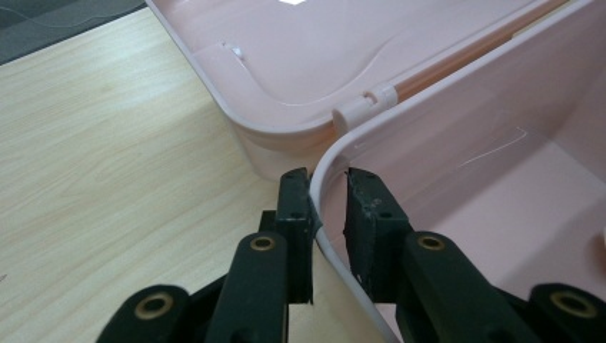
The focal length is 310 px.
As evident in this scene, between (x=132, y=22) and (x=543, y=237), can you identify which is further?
(x=132, y=22)

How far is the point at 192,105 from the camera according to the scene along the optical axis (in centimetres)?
25.0

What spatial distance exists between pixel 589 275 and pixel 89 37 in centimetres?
42.9

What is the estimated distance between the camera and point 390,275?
0.078 m

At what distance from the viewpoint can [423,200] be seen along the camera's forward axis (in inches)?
8.23

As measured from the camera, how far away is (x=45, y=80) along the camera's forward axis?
0.855ft

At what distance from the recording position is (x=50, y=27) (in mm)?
1161

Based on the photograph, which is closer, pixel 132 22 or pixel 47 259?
pixel 47 259

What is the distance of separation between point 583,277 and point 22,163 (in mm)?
387

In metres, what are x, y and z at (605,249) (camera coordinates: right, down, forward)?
(0.193, 0.050, 0.195)

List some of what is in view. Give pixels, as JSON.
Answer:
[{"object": "hinge", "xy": [365, 103]}]

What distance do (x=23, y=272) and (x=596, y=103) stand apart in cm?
37.9

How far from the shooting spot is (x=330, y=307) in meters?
0.185

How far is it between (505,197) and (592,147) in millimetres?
71

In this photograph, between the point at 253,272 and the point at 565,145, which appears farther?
the point at 565,145

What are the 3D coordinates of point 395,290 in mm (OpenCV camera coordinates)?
(24, 31, 79)

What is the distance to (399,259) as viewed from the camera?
76mm

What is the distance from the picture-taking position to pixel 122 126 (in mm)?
240
